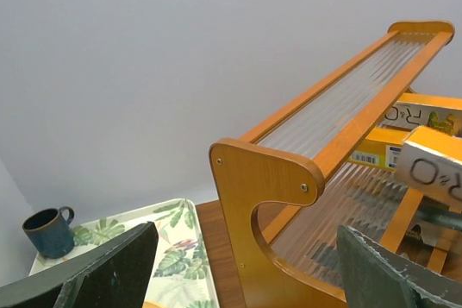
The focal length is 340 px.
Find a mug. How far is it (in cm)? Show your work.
Position in the image: (46, 229)
Opposite edges: (48, 209), (48, 257)
Size in the image = 257 - 209 = 48 px
True size ≈ 9.0 cm
Distance from the camera = focal length · true size / size in the image = 340 · 9.0 / 48 = 63.8 cm
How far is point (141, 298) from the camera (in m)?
0.129
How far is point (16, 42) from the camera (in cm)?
53.6
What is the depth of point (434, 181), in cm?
31.7
